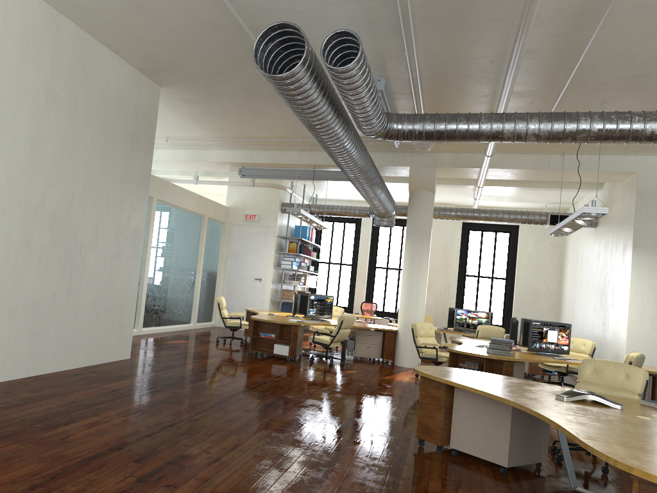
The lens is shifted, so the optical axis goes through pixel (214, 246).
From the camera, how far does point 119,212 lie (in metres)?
8.49

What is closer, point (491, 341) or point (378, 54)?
point (378, 54)

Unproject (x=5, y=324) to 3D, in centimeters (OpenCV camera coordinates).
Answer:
(-239, 89, 648)

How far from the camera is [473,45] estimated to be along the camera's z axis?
662cm

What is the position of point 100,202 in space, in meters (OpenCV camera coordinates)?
(-1.61, -0.62, 8.03)

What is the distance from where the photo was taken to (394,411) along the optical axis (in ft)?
23.7

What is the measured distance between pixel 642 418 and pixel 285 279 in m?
13.2

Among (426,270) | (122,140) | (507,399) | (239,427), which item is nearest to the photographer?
(507,399)

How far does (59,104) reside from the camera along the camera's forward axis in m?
7.05

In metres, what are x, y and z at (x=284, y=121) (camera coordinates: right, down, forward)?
(1.29, -2.32, 10.56)

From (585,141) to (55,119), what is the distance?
6134 millimetres

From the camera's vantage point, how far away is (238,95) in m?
9.32

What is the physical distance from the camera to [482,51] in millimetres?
6751

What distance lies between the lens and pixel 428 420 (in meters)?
5.55

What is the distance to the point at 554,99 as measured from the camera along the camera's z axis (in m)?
8.04

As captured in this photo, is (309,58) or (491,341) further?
(491,341)

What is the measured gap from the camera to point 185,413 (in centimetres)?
594

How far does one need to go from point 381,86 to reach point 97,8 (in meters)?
3.89

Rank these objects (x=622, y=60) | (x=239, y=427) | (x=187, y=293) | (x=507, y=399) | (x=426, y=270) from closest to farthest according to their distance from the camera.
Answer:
(x=507, y=399) → (x=239, y=427) → (x=622, y=60) → (x=426, y=270) → (x=187, y=293)

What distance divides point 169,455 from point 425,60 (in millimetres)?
5654

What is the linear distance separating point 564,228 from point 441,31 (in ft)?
16.8

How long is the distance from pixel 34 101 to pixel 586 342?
10401 millimetres

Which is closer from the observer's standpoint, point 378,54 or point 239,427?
point 239,427
